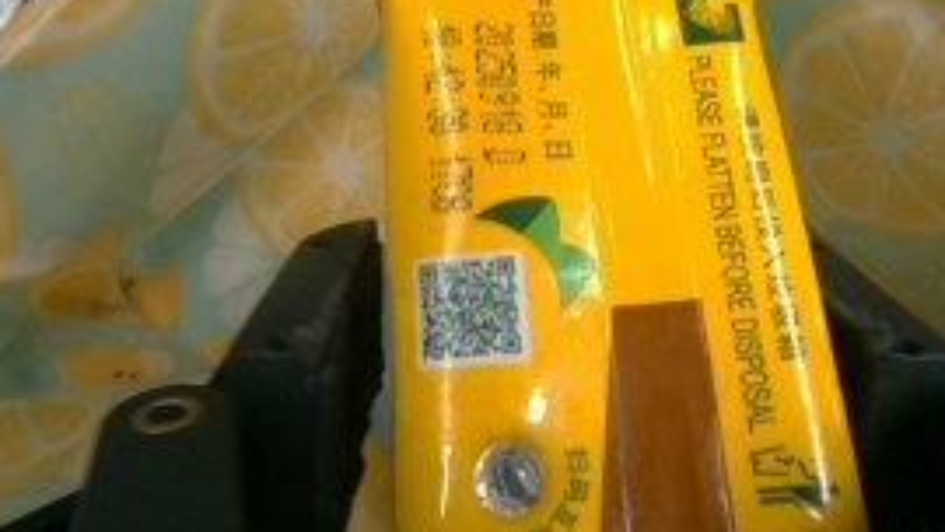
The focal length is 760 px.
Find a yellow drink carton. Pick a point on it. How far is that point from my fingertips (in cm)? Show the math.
Where the fingertips would meet: pixel (555, 281), depth ≈ 11.4 cm
Yellow drink carton: pixel (628, 467), depth ≈ 6.4 cm
Ahead = object depth - fingertip depth = 6.4 - 11.4 = -5.0 cm
Right of the fingertips ≈ 0.2 cm
Down from the fingertips ≈ 1.2 cm
Total distance = √(ahead² + right² + down²) = √((-5.0)² + 0.2² + 1.2²) = 5.1 cm
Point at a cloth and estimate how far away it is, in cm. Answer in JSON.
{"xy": [22, 274], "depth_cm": 10.7}
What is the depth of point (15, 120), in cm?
9.4
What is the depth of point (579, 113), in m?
0.073
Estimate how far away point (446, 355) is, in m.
0.066
